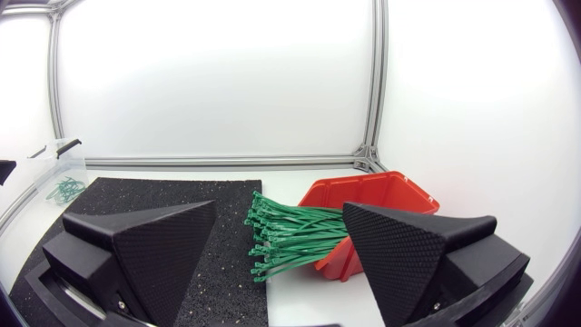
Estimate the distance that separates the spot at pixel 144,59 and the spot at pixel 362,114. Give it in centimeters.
76 centimeters.
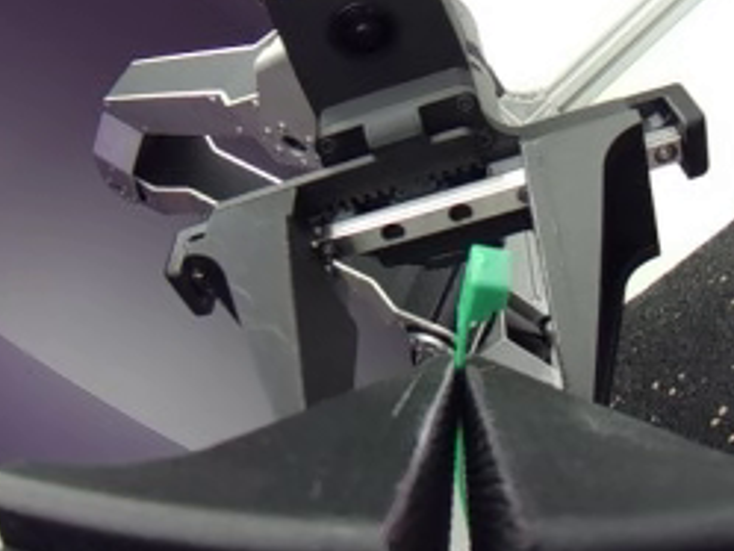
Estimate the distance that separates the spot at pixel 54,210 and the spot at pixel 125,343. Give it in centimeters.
37 centimeters.
